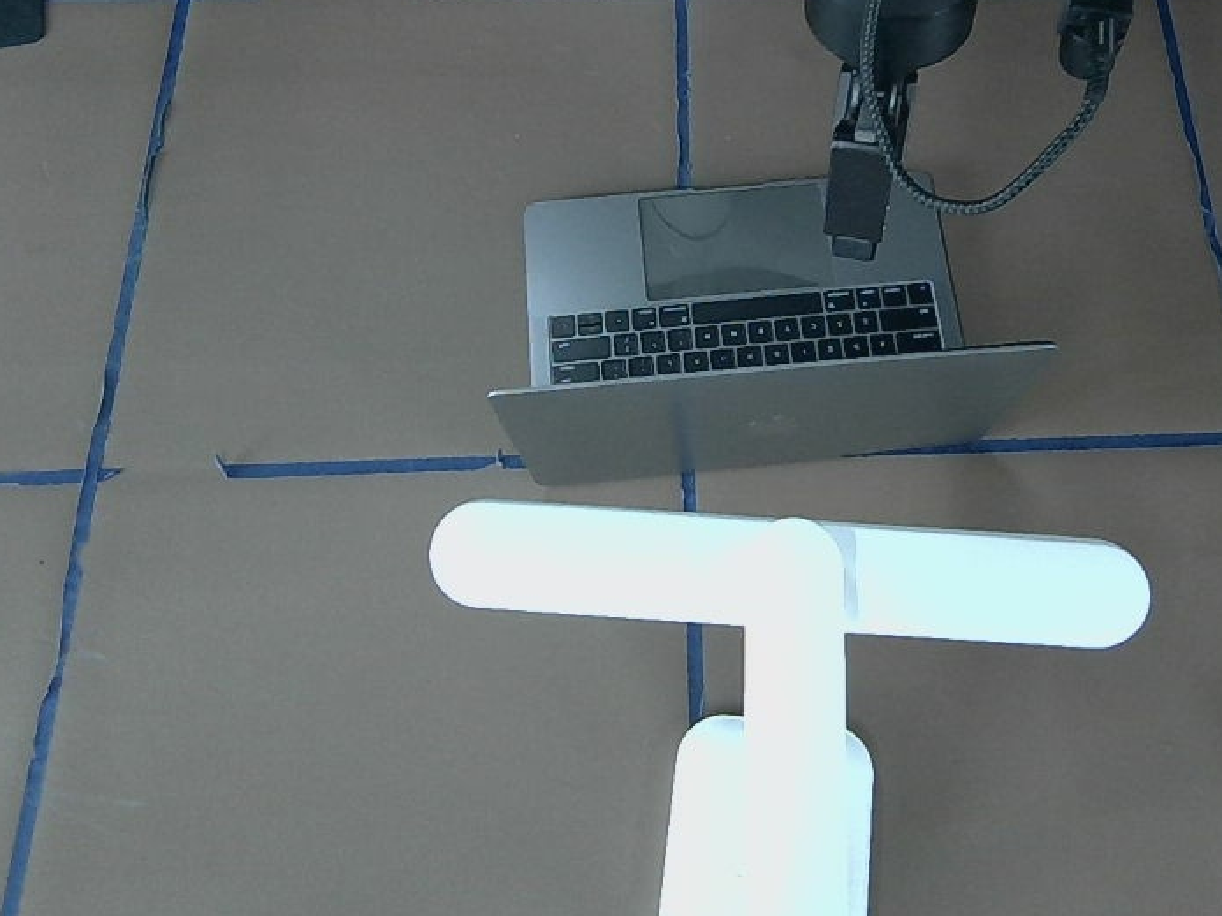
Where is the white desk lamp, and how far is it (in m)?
(769, 823), 0.422 m
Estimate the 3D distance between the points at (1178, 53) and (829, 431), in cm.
44.4
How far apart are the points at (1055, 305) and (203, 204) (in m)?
0.63
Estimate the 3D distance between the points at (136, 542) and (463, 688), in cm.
23.9
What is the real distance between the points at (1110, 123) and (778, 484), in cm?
39.8
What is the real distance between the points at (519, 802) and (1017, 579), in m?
0.42
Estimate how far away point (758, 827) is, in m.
0.42
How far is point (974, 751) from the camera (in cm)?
76.2
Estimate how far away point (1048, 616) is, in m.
0.46
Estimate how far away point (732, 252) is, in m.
0.89
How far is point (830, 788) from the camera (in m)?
0.42
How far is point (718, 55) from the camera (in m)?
0.97
